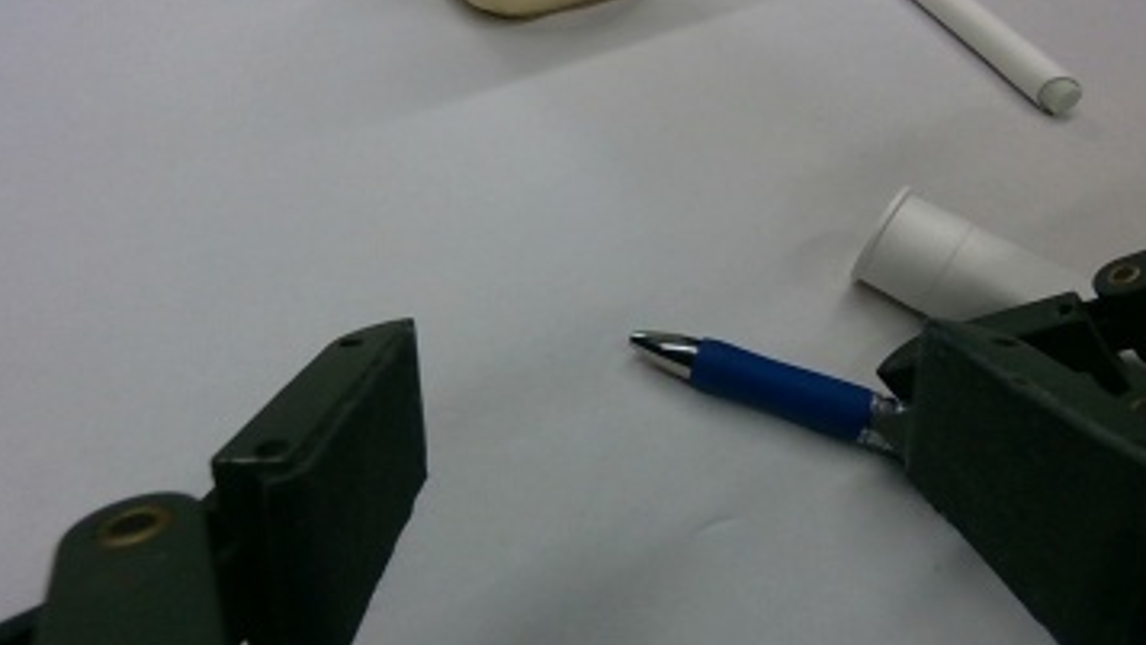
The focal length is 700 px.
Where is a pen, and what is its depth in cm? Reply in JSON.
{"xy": [800, 396], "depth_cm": 15.2}
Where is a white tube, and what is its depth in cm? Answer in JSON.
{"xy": [1032, 72], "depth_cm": 23.5}
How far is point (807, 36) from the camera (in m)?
0.264
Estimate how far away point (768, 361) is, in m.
0.156
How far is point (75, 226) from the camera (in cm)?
18.9
